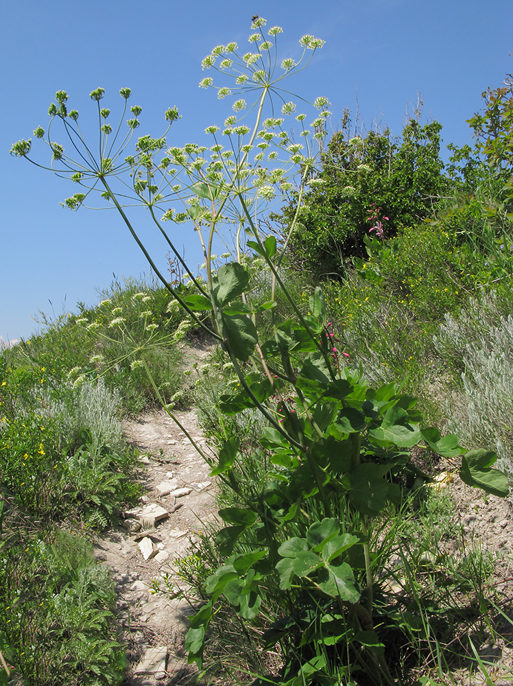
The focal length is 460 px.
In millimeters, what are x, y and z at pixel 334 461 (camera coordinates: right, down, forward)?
(259, 394, 1541)

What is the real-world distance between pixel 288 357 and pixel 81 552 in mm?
2196

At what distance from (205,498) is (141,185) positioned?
2.83m

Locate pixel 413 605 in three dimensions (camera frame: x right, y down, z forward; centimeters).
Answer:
(66, 110, 193)

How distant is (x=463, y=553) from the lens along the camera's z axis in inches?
84.4

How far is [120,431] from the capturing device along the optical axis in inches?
171

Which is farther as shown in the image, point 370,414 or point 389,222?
point 389,222

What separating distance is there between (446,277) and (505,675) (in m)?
3.61

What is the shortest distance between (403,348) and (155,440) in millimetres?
2755

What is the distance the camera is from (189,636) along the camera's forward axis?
4.85 feet

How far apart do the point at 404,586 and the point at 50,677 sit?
1614 mm

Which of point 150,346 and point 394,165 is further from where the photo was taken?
point 394,165

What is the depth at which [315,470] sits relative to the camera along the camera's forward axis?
4.82 feet

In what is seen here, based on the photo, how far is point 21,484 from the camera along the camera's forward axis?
10.3ft

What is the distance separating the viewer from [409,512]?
2559 millimetres

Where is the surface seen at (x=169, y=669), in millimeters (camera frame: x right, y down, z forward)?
(-430, 1619, 2291)

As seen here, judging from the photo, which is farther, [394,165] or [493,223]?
[394,165]

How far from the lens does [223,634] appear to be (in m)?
2.13

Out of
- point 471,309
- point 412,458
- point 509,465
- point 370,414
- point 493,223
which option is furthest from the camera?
point 493,223

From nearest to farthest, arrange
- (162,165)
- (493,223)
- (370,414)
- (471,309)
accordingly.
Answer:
1. (370,414)
2. (162,165)
3. (471,309)
4. (493,223)

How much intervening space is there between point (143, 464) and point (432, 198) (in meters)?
6.43

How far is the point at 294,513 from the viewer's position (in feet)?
4.81

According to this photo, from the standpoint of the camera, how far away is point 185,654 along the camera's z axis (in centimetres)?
236
